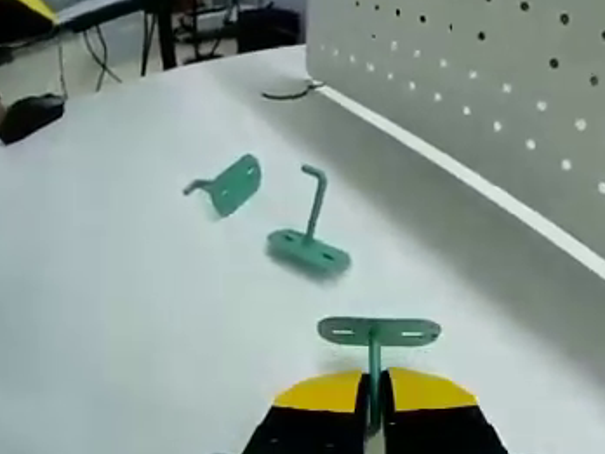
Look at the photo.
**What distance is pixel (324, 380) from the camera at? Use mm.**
Depth: 100 millimeters.

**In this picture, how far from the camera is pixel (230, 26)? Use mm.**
It's about 3852 millimeters away.

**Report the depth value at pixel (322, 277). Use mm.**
It's 179 millimeters away.

